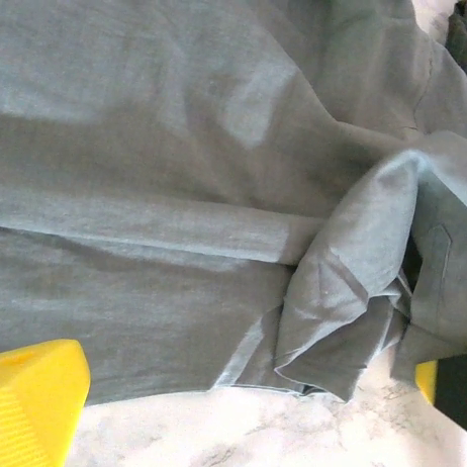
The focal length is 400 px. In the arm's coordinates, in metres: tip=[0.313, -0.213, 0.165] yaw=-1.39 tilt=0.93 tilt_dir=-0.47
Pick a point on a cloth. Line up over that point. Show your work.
Cloth: pixel (200, 181)
Spot straight below the gripper: (109, 332)
Error right in the picture: about 0.045 m
Error up in the picture: about 0.092 m
Picture right, in the arm's axes = (cos(yaw), sin(yaw)) = (cos(-1.39), sin(-1.39)) = (0.180, -0.984)
Picture up, in the arm's axes = (-sin(yaw), cos(yaw)) = (0.984, 0.180)
Move = error right * picture right + error up * picture up = 0.045 * (0.180, -0.984) + 0.092 * (0.984, 0.180) = (0.099, -0.028) m
Target = tip + move = (0.313, -0.213) + (0.099, -0.028) = (0.412, -0.241) m
Length of the move = sqrt(0.099^2 + (-0.028)^2) = 0.103 m
Lined up before moving (within 0.02 m)? 0.103 >= 0.02, so no
